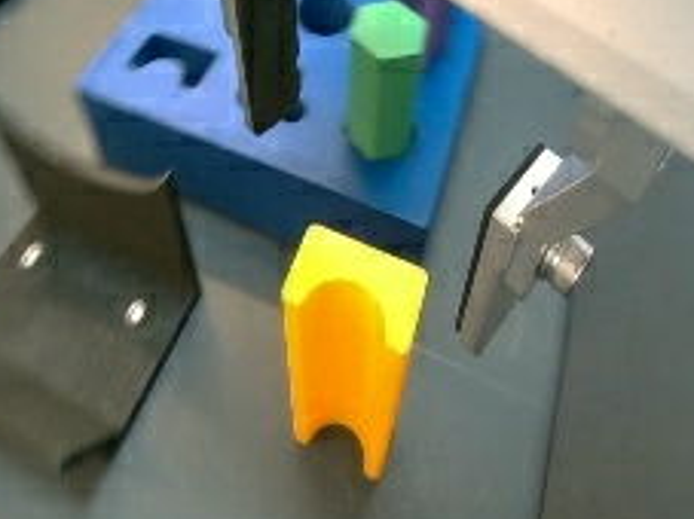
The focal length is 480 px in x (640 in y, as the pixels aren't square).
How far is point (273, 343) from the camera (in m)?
0.276
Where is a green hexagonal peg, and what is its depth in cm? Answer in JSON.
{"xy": [386, 80], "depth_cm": 24.0}
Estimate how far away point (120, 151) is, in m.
0.316
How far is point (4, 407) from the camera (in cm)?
22.0
